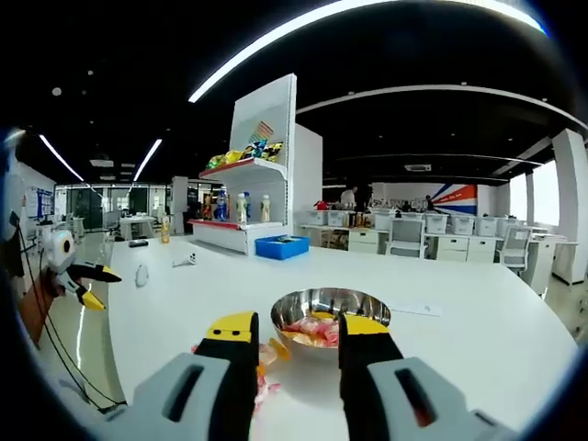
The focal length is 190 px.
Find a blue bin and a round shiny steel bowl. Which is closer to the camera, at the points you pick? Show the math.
Blue bin: at (270, 248), depth ≈ 97.7 cm
Round shiny steel bowl: at (297, 305), depth ≈ 35.4 cm
Comparison: 35.4 < 97.7
Answer: round shiny steel bowl
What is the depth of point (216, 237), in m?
1.182
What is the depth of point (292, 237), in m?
1.167
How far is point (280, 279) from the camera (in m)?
0.683
